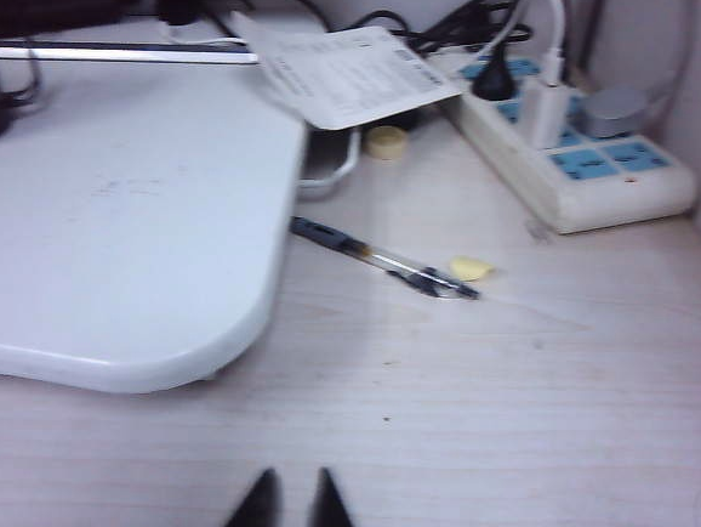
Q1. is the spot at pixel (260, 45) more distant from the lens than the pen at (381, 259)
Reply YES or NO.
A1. YES

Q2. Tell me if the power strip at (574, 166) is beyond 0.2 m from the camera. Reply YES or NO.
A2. YES

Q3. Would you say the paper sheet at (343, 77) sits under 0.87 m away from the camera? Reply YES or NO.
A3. YES

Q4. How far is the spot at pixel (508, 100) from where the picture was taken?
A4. approximately 43.2 cm

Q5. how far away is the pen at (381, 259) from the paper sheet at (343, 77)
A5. approximately 15.5 cm

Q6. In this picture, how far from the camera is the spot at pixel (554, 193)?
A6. approximately 34.2 cm

